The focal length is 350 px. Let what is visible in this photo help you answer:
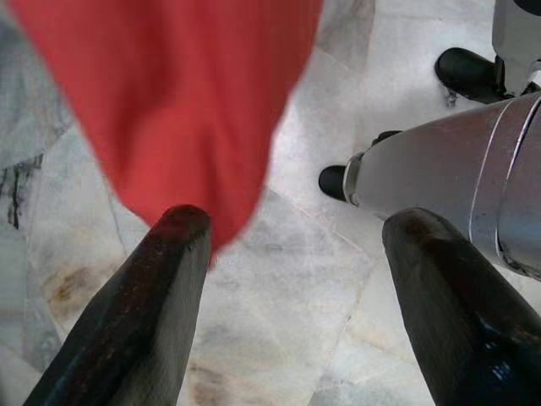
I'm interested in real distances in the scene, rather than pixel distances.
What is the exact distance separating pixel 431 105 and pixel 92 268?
2.595 feet

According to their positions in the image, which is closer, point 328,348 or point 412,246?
point 412,246

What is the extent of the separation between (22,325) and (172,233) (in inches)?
39.40

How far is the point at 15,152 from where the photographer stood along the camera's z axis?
820 mm

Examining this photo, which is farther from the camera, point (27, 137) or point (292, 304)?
point (27, 137)

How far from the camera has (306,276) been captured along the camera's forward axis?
26.47 inches

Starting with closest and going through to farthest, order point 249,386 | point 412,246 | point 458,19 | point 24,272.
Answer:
1. point 412,246
2. point 458,19
3. point 249,386
4. point 24,272

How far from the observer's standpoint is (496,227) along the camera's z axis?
0.136 meters

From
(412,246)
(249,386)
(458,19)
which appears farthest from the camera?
(249,386)

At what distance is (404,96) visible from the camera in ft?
2.051

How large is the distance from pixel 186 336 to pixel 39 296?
94.0 centimetres

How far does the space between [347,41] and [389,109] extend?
0.151 m

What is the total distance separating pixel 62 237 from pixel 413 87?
2.690 ft

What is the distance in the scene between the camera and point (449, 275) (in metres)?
0.068

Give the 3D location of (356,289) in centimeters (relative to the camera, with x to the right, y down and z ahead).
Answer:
(16.1, 16.9, 65.3)

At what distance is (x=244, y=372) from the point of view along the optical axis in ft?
2.331

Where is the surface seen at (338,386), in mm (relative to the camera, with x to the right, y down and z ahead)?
(132, 365, 671)

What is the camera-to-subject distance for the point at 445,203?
160 mm

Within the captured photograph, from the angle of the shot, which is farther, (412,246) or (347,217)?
(347,217)

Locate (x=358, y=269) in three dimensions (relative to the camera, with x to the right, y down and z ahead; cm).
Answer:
(16.5, 12.9, 65.0)

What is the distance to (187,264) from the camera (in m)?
0.074

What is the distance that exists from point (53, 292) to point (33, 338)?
134mm

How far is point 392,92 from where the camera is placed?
0.628 meters
